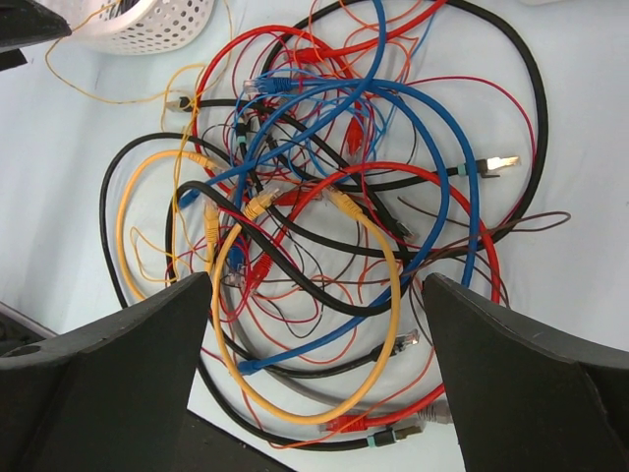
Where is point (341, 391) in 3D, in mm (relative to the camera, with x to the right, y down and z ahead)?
(19, 130, 324)

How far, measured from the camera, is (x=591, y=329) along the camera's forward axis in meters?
0.26

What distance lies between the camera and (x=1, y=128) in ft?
1.76

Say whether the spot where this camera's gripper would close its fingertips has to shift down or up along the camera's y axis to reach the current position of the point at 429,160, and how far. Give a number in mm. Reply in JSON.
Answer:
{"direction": "up", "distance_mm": 80}

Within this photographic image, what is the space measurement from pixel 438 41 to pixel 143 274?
0.37 metres

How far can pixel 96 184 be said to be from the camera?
0.46m

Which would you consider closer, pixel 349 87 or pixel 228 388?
pixel 349 87

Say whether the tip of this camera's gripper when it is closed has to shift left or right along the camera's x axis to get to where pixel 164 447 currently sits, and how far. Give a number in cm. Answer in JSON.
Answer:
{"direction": "left", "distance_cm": 4.2}

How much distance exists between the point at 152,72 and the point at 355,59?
0.807ft

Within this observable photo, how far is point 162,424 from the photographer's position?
0.10 metres

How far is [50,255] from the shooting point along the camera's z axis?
0.48 meters

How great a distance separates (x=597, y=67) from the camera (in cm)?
27.2

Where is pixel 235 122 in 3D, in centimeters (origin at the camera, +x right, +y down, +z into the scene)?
(-7.9, -11.0, 36.2)

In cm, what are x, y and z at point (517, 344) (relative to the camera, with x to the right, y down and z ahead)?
(4.2, 2.2, 8.0)

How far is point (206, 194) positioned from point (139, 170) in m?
0.19

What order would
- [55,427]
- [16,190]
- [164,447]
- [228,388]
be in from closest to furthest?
1. [55,427]
2. [164,447]
3. [228,388]
4. [16,190]

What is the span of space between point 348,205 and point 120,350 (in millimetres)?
233

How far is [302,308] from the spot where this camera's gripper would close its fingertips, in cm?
19.9

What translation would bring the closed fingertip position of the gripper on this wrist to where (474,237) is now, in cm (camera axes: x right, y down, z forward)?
(11.0, -1.8, 11.8)

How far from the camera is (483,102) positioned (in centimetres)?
29.9

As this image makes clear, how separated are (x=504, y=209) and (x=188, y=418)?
1.148ft

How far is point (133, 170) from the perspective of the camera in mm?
433

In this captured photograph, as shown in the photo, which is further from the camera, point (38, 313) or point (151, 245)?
point (38, 313)

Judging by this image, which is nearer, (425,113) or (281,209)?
(425,113)

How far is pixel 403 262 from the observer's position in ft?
0.95

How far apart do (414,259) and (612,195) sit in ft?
0.47

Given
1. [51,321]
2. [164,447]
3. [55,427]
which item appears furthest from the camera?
[51,321]
